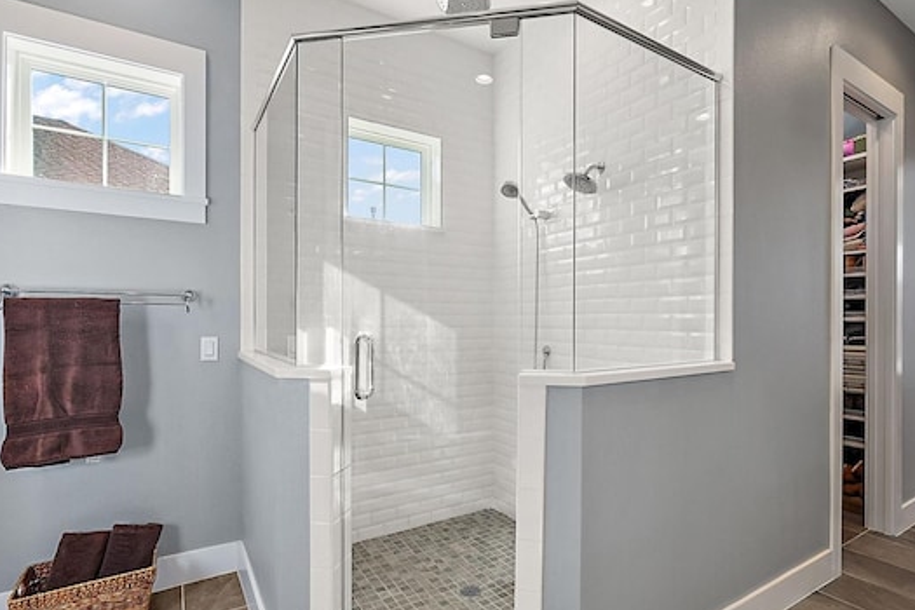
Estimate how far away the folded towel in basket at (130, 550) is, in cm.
203.9
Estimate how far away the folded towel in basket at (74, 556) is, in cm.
195.7
